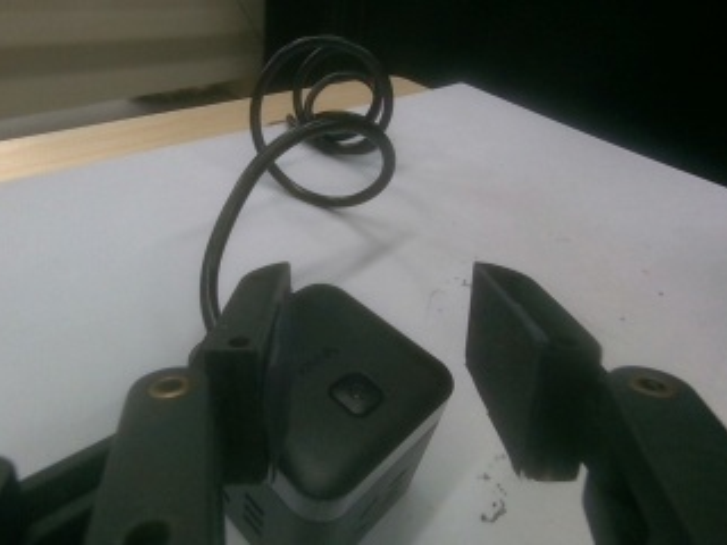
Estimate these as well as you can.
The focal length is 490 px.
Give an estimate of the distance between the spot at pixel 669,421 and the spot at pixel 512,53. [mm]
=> 785
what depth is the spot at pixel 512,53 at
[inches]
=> 29.3
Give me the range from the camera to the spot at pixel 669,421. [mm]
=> 64
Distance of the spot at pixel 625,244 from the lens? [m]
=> 0.346
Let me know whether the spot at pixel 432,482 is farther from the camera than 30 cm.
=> No.
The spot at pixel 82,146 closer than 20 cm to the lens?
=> No.
